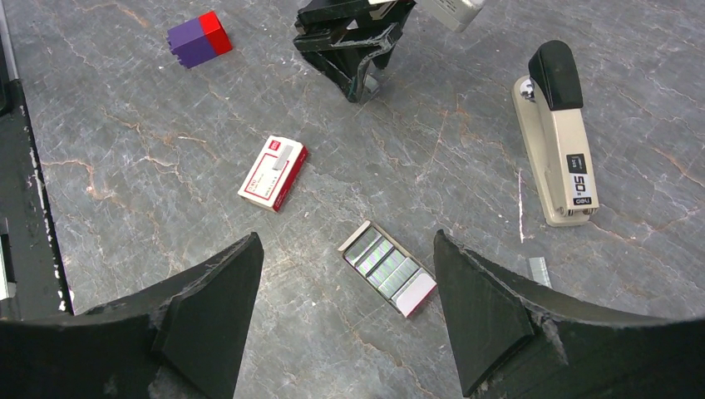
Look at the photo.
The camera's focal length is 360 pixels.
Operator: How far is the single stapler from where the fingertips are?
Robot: Roughly 22 cm.
